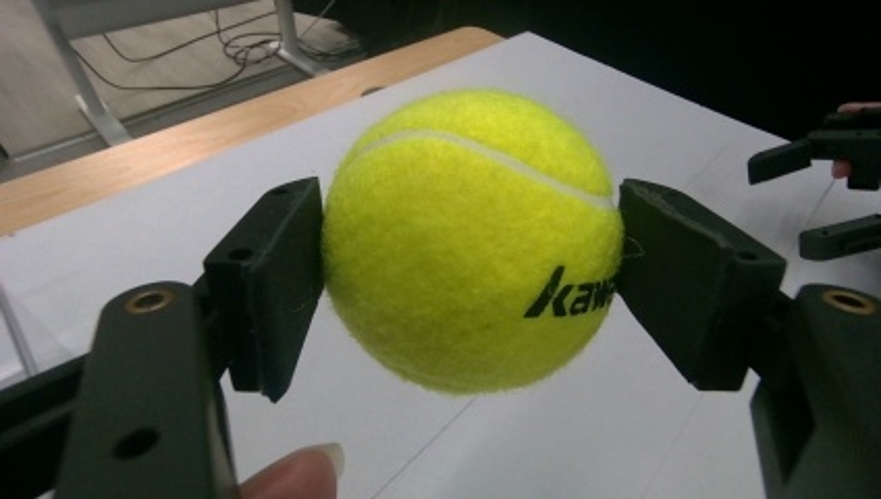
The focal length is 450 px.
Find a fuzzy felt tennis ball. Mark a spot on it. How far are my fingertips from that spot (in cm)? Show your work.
Where the fingertips would meet: at (460, 230), depth ≈ 10.8 cm
Fuzzy felt tennis ball: at (472, 240), depth ≈ 6.6 cm
Ahead = object depth - fingertip depth = 6.6 - 10.8 = -4.2 cm
Right of the fingertips ≈ 0.0 cm
Down from the fingertips ≈ 0.3 cm
Straight-line distance = √(ahead² + right² + down²) = √((-4.2)² + 0.0² + 0.3²) = 4.2 cm
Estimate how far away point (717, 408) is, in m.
0.26
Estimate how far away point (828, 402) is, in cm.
5.4
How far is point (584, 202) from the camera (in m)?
0.07
